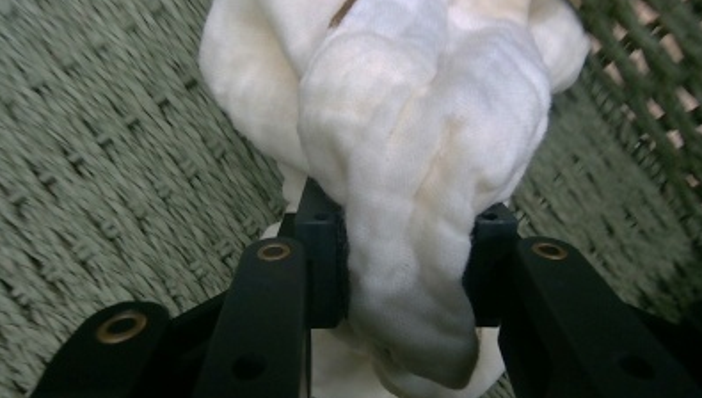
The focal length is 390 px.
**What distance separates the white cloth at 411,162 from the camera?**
Around 3.0 inches.

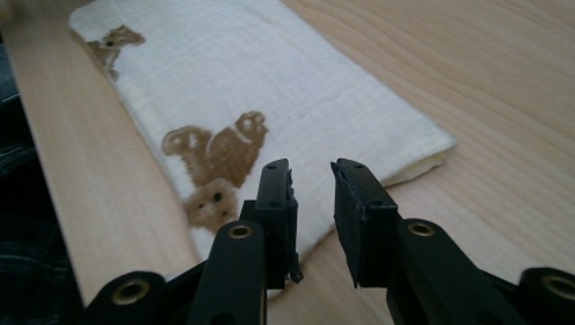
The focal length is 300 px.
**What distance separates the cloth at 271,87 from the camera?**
Around 7.9 inches.

